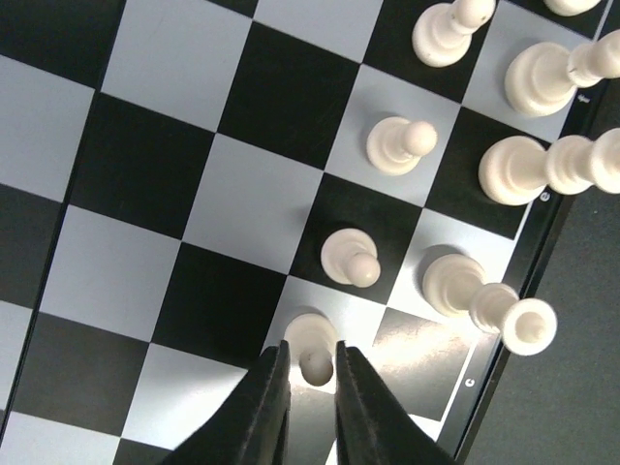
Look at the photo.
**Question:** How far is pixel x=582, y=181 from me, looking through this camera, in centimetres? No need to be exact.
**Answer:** Approximately 8 centimetres.

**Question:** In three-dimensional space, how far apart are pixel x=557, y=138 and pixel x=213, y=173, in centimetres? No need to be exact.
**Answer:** approx 10 centimetres

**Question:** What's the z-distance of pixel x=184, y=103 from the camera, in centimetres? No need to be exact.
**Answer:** Close to 10 centimetres.

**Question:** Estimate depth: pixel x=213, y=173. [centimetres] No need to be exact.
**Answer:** It's 10 centimetres away.

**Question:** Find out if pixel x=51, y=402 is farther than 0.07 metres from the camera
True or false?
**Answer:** true

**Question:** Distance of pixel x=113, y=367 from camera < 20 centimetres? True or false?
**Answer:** true

